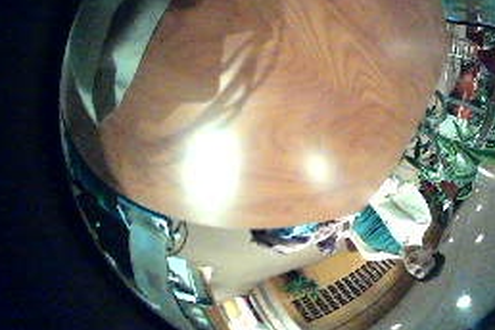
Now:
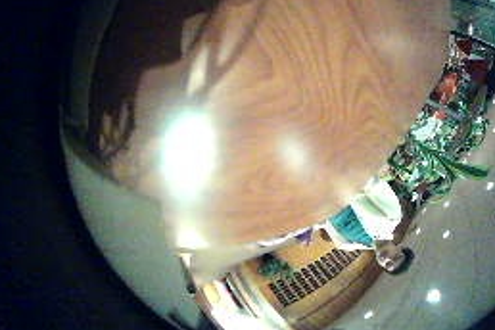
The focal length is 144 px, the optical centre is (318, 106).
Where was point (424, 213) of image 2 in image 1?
[457, 221]
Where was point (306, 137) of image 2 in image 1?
[304, 94]
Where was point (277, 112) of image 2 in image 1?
[279, 67]
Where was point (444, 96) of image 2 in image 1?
[465, 95]
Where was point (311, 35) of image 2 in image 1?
[297, 15]
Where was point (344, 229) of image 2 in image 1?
[370, 237]
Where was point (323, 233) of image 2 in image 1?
[349, 243]
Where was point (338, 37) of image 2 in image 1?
[317, 15]
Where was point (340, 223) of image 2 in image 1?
[366, 231]
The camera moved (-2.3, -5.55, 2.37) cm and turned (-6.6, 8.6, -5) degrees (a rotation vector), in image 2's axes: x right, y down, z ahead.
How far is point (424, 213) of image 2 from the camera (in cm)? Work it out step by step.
In image 1: (457, 221)
Lens distortion: too large to triangulate
Estimated depth: about 426.7 cm
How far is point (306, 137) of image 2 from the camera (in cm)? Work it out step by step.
In image 1: (304, 94)
Lens distortion: small
Corrected for the turn = (304, 94) rotated by (6.6, -8.6, 5) degrees = (283, 74)
Shift in y = 74 - 137 = -63 px
Pixels from centre = 74 - 106 = -32 px
Depth = (focal length * move down - pixels from centre * move ahead) / shift = (144 * (-5.55) - (-32) * 2.37) / (-63) = (-799.2 - (-75.84)) / (-63) = -723.36 / (-63) = 11.5 cm
